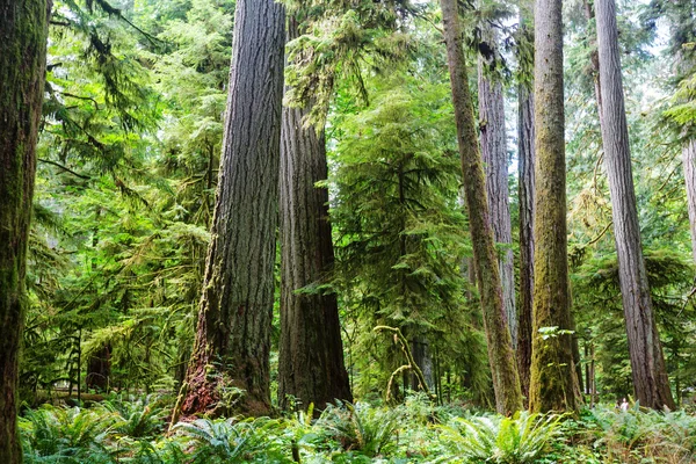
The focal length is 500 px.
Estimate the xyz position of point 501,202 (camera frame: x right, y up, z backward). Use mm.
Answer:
(3070, 591, -9961)

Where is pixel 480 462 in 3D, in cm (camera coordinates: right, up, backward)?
(104, -180, -391)

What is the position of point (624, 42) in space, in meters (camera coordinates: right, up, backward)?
(7.01, 4.81, -12.64)

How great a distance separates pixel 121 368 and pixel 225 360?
565cm

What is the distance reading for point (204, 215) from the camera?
9320 mm

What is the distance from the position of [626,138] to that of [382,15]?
633 centimetres

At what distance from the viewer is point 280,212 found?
8.81 m

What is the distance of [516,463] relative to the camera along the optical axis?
12.8 ft

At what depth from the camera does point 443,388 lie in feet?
40.3

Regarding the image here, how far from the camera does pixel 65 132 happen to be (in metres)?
5.80

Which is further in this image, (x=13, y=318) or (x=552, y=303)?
(x=552, y=303)

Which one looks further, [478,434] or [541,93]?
[541,93]

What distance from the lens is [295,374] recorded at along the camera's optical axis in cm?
764

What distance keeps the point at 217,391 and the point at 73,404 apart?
4128 millimetres

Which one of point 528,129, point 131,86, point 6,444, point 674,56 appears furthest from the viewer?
point 674,56

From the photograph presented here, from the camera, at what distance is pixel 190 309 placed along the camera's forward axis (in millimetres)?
8336

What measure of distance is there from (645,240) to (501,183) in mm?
7955

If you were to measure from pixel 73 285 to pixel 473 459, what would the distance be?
7.76m

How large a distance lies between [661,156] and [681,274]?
4.40m

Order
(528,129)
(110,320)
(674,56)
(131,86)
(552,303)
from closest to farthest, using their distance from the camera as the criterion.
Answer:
(552,303), (131,86), (110,320), (528,129), (674,56)

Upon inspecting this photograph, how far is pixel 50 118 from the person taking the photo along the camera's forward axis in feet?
19.1

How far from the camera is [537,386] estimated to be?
505 centimetres

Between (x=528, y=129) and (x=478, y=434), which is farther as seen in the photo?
(x=528, y=129)
